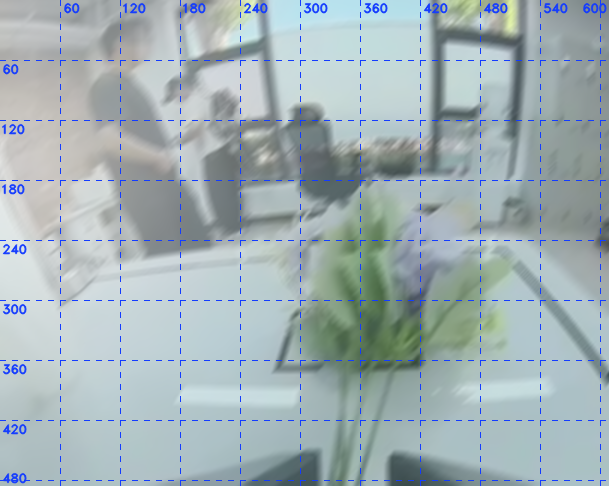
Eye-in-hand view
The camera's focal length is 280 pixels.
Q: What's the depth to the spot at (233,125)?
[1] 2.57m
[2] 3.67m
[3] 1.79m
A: 1
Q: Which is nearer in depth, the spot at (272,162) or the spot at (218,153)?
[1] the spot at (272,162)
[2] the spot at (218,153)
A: 2
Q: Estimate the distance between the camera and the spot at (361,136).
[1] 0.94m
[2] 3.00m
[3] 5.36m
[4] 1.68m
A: 2
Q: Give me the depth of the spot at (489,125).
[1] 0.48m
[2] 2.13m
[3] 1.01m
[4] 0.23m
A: 2
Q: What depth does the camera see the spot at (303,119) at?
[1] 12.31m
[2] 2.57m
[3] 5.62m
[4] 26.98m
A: 2
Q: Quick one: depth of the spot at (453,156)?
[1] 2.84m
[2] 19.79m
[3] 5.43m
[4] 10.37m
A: 1
